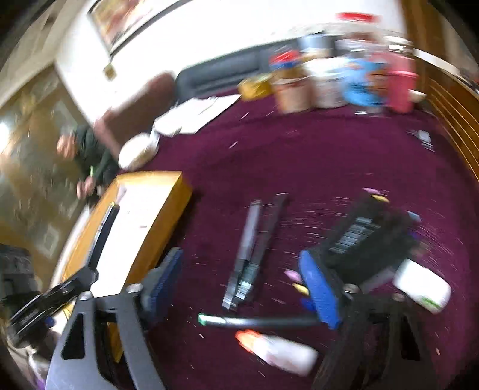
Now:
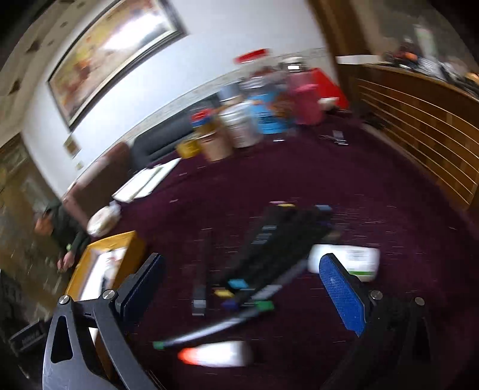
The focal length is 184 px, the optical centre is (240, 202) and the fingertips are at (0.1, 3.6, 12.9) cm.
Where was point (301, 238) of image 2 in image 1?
[392, 245]
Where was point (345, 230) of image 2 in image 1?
[427, 250]
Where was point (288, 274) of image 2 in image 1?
[372, 281]
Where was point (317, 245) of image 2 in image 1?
[407, 260]
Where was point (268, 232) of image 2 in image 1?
[361, 225]
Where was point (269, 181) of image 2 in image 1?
[353, 159]
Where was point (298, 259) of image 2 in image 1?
[384, 267]
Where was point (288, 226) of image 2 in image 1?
[382, 226]
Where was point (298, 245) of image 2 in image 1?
[390, 252]
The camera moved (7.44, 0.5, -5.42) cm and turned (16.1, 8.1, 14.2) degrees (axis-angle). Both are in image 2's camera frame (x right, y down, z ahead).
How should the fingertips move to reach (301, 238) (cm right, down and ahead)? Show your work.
Match in image 1: (392, 245)
Lens distortion: too large to triangulate
Depth ≈ 19.4 cm
Right of the camera ≈ 6.8 cm
Down from the camera ≈ 4.0 cm
From the fingertips = (right, down, depth) − fingertips = (6.8, 4.0, 19.4) − (0.1, 3.6, 12.9) = (6.7, 0.4, 6.5) cm
Between the fingers? no
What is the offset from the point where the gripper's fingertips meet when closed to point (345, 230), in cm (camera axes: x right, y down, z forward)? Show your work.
Match in image 1: (427, 250)
Lens distortion: too large to triangulate
Depth ≈ 19.3 cm
Right of the camera ≈ 12.5 cm
Down from the camera ≈ 3.3 cm
From the fingertips = (right, down, depth) − fingertips = (12.5, 3.3, 19.3) − (0.1, 3.6, 12.9) = (12.4, -0.3, 6.4) cm
Between the fingers? no
